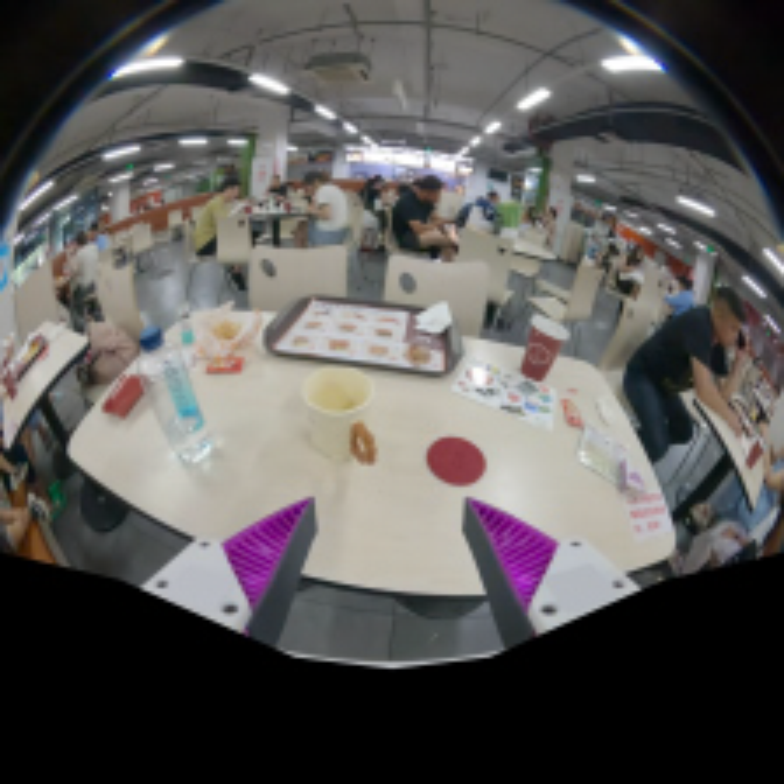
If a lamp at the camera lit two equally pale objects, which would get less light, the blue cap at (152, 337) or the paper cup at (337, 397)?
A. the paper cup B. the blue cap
A

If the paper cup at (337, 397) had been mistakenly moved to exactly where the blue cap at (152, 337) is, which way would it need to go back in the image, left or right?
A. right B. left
A

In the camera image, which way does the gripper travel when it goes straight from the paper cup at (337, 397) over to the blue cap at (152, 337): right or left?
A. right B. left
B

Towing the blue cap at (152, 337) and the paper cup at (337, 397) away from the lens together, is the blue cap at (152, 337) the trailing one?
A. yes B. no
A

